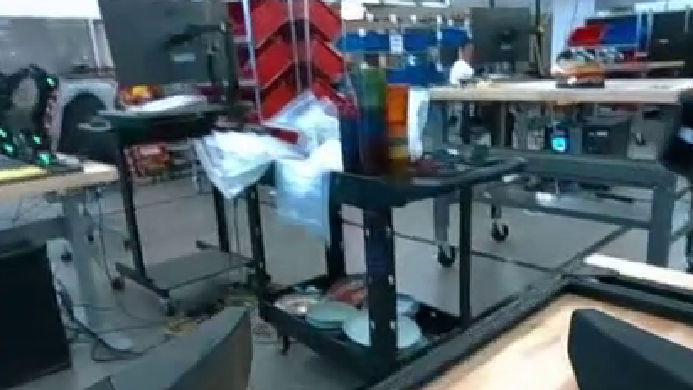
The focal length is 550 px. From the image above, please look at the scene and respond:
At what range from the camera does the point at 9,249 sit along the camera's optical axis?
2131mm

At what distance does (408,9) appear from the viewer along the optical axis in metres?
4.856

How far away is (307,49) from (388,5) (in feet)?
2.811

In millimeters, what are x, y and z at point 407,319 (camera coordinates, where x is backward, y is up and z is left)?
(-2062, -481, -233)

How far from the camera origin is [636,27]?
4138 millimetres

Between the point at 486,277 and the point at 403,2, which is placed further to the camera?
the point at 403,2

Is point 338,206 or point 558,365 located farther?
point 338,206

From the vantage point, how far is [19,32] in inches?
167.69

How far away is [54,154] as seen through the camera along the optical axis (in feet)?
7.542

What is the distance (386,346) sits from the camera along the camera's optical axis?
1775mm

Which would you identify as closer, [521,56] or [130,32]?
[130,32]

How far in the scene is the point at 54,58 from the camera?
4398 mm

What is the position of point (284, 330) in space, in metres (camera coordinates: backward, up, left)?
(-2.168, -0.544, 0.250)

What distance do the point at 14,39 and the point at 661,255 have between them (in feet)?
14.884

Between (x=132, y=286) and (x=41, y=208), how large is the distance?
78.3cm

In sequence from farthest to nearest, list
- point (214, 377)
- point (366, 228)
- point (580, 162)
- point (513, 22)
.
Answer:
point (513, 22)
point (580, 162)
point (366, 228)
point (214, 377)

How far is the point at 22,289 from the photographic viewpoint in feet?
7.069

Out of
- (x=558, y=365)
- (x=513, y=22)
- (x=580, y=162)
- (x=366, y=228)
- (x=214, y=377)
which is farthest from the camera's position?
(x=513, y=22)

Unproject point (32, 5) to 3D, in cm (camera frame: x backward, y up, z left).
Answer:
(-428.9, 141.7, 236.8)

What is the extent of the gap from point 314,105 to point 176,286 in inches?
47.01

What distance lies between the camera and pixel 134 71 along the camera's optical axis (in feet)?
8.825

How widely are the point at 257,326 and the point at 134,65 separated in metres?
1.378

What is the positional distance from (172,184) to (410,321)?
3.388 m
